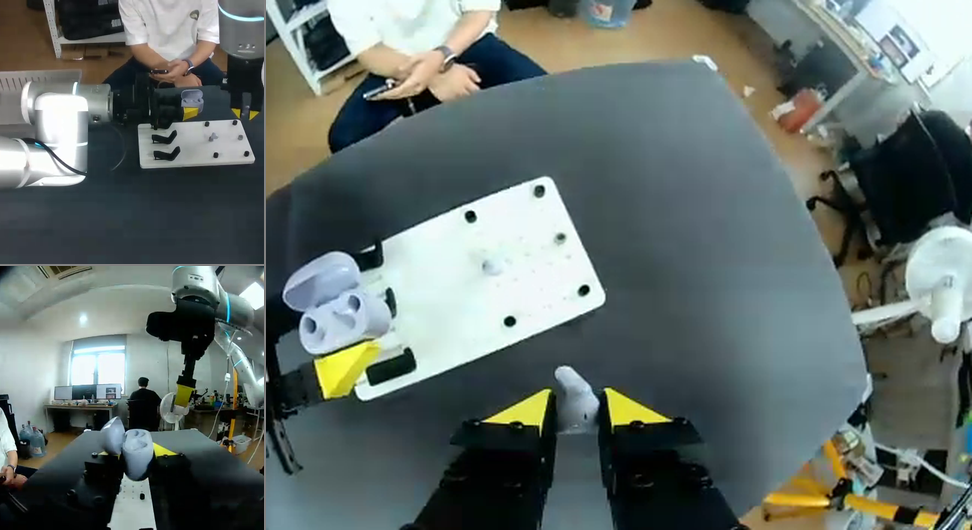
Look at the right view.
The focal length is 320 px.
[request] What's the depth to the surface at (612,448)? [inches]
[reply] I'd estimate 3.1 inches.
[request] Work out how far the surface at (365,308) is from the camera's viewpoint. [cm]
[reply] Roughly 10.9 centimetres.
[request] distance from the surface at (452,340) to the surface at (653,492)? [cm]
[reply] Roughly 27.7 centimetres in a straight line.
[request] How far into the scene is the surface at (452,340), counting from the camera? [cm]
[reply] Depth: 27.7 centimetres.
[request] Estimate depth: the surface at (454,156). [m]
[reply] About 0.336 metres from the camera.
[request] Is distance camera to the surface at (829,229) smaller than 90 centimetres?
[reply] No.
